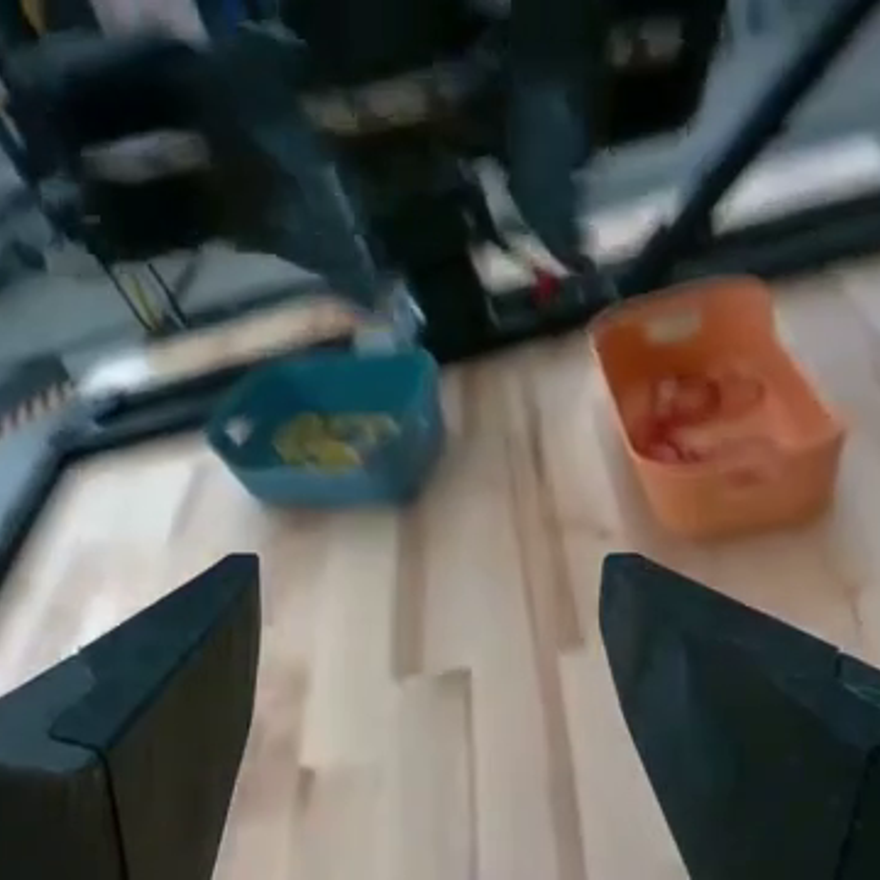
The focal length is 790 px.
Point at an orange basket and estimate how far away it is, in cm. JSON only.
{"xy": [732, 429], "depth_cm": 46.1}
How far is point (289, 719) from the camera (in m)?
0.41
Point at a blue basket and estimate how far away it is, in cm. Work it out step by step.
Pixel: (372, 389)
Opposite edges: (206, 433), (443, 427)
Apparent size = sqrt((443 - 206)**2 + (433 - 427)**2) = 237 px
Real size ~ 16.6 cm
Depth = focal length * real size / apparent size = 790 * 16.6 / 237 = 55.3 cm
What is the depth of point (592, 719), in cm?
35.4
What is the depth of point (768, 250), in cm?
56.5
